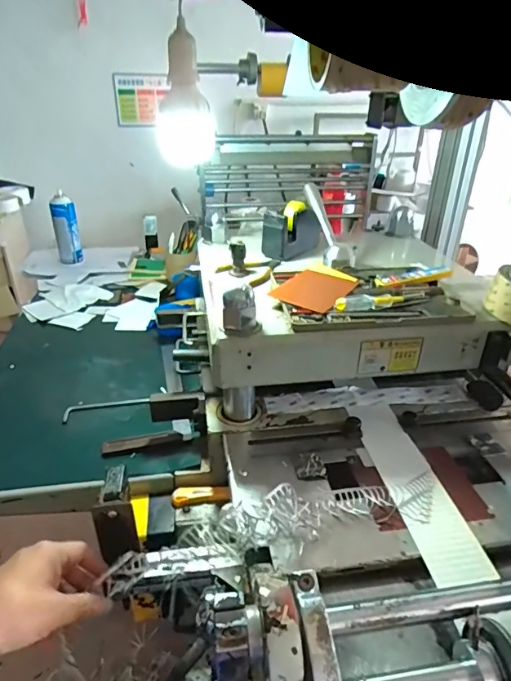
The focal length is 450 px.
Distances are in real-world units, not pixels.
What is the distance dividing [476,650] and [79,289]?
1.15 metres

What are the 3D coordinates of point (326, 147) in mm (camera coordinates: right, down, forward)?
(179, -484, 1138)

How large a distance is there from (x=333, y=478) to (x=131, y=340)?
617mm

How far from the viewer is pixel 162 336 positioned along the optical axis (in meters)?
1.01

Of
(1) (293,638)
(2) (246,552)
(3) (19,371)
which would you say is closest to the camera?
(1) (293,638)

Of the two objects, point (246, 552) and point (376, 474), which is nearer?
point (246, 552)

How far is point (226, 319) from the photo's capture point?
57.5 cm

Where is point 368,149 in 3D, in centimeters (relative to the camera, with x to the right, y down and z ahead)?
(28.5, -48.0, 114.3)

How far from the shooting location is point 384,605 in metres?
0.37

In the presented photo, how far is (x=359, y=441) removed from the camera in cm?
60.7

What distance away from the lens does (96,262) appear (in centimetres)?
140.8

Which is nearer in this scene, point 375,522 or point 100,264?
point 375,522

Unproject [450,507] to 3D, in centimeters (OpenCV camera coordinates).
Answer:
(21.7, 18.6, 50.5)

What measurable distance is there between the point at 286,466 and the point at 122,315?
2.287 feet

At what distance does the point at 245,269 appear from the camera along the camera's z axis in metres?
0.76

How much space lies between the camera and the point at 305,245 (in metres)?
0.86

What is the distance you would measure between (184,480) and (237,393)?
15.1cm

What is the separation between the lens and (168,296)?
1.17m

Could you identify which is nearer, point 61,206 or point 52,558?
point 52,558

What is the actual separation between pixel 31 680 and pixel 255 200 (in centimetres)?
147.1

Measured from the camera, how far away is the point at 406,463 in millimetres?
564

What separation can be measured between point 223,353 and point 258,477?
0.16 metres

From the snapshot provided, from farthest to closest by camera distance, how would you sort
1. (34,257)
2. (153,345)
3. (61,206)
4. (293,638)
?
(34,257) → (61,206) → (153,345) → (293,638)
